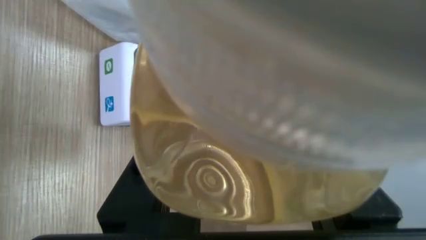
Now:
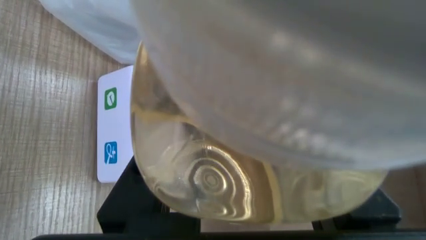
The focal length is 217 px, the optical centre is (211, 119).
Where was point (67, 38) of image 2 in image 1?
[76, 21]
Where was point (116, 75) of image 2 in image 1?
[113, 50]
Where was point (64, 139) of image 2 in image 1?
[77, 93]
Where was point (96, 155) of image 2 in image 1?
[99, 106]
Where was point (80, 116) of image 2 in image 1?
[87, 78]
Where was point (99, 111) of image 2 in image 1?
[101, 75]
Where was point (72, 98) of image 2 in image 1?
[81, 65]
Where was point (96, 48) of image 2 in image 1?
[97, 29]
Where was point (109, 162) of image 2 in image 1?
[108, 110]
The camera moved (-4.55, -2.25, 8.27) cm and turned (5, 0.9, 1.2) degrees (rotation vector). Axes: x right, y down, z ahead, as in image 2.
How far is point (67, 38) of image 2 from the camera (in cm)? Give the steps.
Same point in image 1: (76, 21)
Lens distortion: small
Without the rotation = (76, 21) rotated by (-5, -0.9, -1.2) degrees = (74, 45)
Disparity in x = 74 - 67 = 7 px, too small to triangulate
Estimated depth ≈ 20.2 cm
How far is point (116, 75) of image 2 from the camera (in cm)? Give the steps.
Same point in image 1: (113, 50)
Lens distortion: small
Without the rotation = (113, 50) rotated by (-5, -0.9, -1.2) degrees = (110, 72)
Disparity in x = 110 - 116 = -6 px, too small to triangulate
Estimated depth ≈ 20.2 cm
